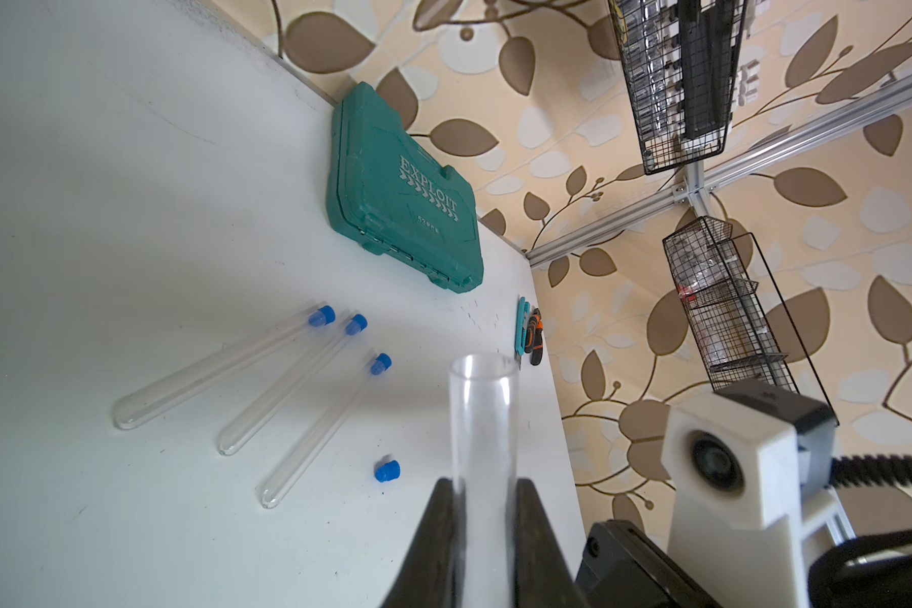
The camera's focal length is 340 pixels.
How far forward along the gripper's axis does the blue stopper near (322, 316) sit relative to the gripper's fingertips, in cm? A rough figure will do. 22 centimetres.
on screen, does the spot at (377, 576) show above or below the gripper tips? Below.
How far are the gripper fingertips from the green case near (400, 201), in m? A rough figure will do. 0.36 metres.
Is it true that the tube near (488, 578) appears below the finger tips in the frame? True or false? True.
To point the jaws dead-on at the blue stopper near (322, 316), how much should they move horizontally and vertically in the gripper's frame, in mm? 153 millimetres left and 65 millimetres down.
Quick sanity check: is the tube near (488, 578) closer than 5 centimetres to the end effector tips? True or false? True.
